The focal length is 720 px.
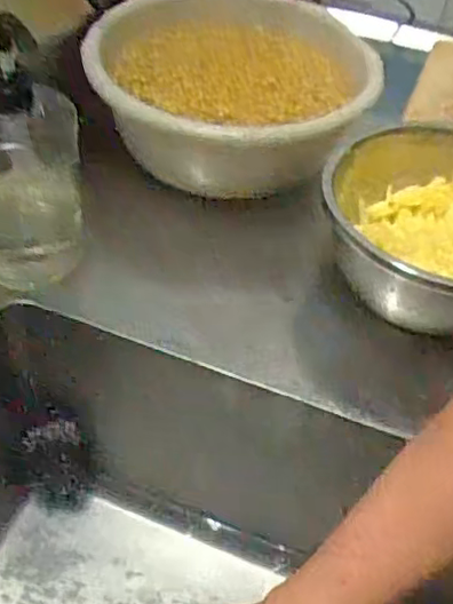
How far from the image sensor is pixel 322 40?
2.563 feet

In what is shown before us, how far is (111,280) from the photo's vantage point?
2.019 feet

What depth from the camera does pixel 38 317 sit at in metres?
0.587

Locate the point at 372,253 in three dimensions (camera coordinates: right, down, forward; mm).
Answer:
(103, -34, 520)

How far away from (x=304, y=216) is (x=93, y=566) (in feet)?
1.294

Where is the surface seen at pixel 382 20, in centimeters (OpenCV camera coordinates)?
(19.4, -35.2, 94.1)

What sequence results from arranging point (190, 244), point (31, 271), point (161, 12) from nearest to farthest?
point (31, 271)
point (190, 244)
point (161, 12)

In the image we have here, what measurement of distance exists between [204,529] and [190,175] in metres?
0.345

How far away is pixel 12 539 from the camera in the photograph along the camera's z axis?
69.1 centimetres

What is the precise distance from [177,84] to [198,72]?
0.029 m

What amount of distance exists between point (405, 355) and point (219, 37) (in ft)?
1.288

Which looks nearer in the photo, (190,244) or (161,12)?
(190,244)

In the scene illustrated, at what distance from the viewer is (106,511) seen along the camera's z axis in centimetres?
71.4

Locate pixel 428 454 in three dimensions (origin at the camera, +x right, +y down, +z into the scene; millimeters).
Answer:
(109, 83, 391)

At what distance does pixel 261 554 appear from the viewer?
701 mm

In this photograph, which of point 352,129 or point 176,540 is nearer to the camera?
point 352,129

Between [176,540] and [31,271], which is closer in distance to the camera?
[31,271]

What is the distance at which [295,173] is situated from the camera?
650 millimetres

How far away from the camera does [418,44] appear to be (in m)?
0.969

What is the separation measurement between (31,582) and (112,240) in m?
0.337

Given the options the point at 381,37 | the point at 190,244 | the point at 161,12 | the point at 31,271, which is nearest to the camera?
the point at 31,271

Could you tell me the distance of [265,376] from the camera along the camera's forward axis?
55.5 centimetres

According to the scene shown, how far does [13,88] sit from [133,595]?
465mm
